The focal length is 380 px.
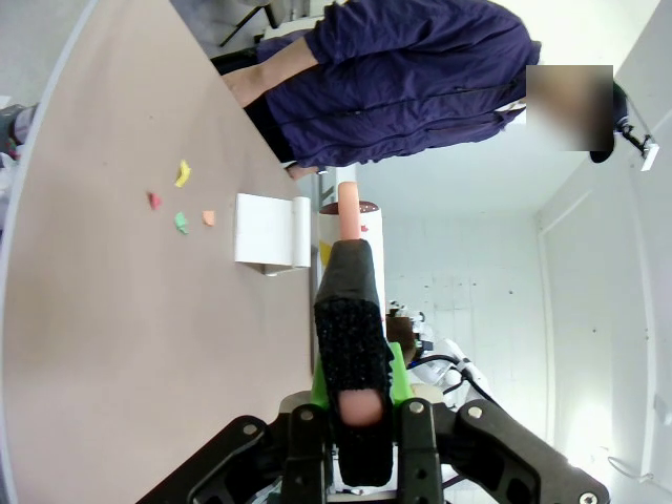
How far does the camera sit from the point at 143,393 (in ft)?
1.002

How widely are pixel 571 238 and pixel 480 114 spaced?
3008mm

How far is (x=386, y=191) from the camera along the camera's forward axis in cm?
430.2

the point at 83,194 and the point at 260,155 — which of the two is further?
the point at 260,155

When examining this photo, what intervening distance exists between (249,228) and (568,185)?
3566mm

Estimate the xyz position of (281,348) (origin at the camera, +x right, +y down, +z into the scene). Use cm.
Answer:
(-11.7, 14.5, 70.5)

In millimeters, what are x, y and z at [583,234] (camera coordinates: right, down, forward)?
(2146, -333, 2922)

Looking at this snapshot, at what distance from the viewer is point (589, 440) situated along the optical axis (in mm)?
2595

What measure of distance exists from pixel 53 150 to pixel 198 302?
248 millimetres

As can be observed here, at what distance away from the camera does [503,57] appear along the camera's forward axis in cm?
68.7

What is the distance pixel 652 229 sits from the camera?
1.852 metres

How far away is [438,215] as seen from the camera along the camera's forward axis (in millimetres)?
4532

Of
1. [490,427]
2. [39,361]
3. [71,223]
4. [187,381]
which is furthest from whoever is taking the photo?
[187,381]

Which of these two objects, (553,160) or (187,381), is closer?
(187,381)

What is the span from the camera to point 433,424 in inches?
3.88

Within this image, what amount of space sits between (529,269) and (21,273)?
15.104ft

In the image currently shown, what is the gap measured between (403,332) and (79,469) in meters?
1.019

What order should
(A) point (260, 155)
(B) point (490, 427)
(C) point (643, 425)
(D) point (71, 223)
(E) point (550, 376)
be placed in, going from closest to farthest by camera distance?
(B) point (490, 427), (D) point (71, 223), (A) point (260, 155), (C) point (643, 425), (E) point (550, 376)

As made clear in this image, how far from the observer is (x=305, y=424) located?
0.330ft

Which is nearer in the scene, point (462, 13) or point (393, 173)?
point (462, 13)

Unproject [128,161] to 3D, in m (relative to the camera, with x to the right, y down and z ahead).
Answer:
(-0.195, -0.100, 0.297)

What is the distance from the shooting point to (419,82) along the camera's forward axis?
74.7 cm

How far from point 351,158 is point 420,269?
12.130 ft
